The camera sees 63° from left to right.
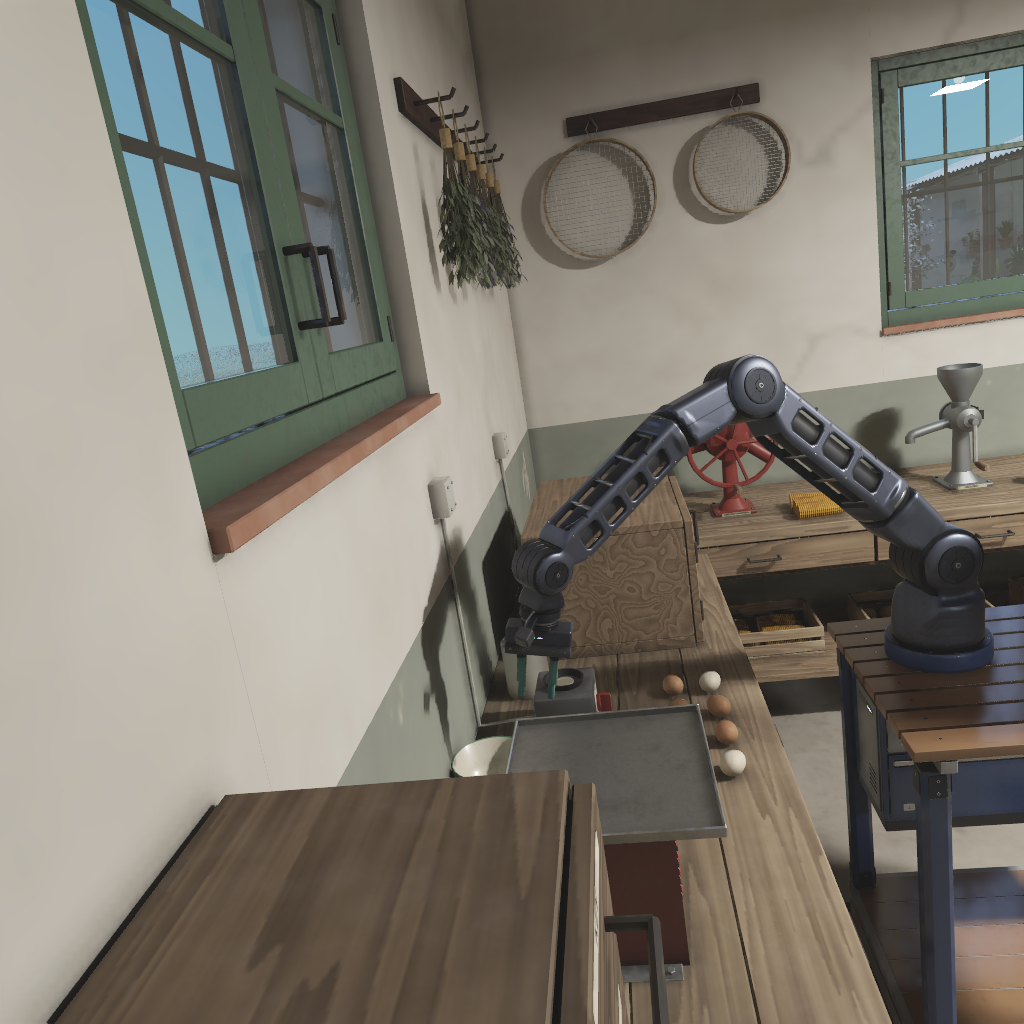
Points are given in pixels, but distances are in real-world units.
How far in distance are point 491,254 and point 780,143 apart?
1.497 metres

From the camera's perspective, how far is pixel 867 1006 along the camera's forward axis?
981 millimetres

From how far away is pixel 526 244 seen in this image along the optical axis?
323.3cm

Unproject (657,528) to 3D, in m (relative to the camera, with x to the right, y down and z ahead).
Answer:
(0.337, 0.038, 1.930)

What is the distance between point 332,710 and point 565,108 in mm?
2763

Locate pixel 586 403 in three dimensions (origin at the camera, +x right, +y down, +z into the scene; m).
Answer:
(0.301, -0.439, 3.367)

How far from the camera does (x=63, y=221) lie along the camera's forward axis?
1.944 ft

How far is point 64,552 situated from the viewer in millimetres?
552

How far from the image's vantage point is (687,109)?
3036 millimetres

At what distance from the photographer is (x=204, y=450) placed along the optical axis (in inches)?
33.72

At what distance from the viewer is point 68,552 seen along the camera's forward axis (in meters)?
0.556

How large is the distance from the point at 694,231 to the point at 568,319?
1.882 ft

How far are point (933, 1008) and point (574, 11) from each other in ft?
10.314

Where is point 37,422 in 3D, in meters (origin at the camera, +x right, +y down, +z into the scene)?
(-0.309, -0.058, 0.541)

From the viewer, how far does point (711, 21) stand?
2.971 m

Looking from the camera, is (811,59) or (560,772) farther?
(811,59)

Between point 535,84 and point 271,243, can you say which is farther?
point 535,84

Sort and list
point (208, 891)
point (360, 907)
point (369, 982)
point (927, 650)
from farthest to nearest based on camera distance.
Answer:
1. point (927, 650)
2. point (208, 891)
3. point (360, 907)
4. point (369, 982)

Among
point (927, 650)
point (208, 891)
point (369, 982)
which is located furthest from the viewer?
point (927, 650)

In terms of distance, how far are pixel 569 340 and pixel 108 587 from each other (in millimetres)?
2861

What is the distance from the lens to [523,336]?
332.5 cm

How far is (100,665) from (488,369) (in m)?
2.049
